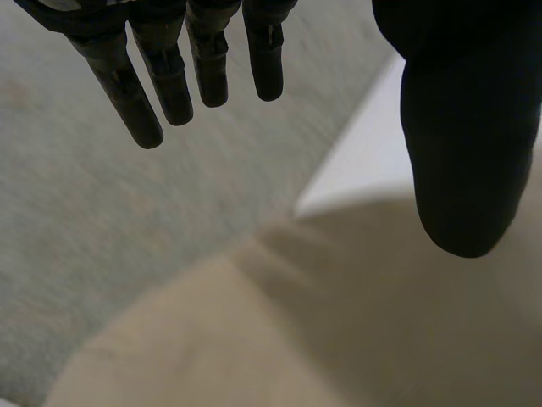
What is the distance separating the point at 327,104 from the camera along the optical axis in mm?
582

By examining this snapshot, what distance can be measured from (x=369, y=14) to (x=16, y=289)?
719mm

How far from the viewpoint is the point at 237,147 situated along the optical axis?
52.8cm

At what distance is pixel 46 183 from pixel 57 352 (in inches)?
8.93

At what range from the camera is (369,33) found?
615 millimetres

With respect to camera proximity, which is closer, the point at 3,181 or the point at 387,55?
the point at 3,181

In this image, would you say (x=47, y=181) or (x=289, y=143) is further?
(x=289, y=143)

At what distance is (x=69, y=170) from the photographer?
0.452 m

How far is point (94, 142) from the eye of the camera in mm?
463

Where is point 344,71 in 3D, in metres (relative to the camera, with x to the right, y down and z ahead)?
(0.130, -0.242, 0.595)

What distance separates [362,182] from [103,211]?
1.152ft

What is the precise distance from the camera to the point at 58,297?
0.444 metres

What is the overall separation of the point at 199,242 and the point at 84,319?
0.609 feet

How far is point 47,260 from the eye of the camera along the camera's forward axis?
1.446ft

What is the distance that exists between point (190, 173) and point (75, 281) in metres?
0.217

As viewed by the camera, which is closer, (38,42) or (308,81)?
(38,42)

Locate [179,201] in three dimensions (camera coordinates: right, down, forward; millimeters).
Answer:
(-139, -7, 497)

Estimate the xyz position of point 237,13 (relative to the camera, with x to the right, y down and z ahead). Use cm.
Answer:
(-5.6, -31.2, 53.5)

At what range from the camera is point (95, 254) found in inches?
18.09

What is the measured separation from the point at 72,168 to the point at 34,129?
0.068 meters

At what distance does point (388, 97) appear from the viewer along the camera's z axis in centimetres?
50.1
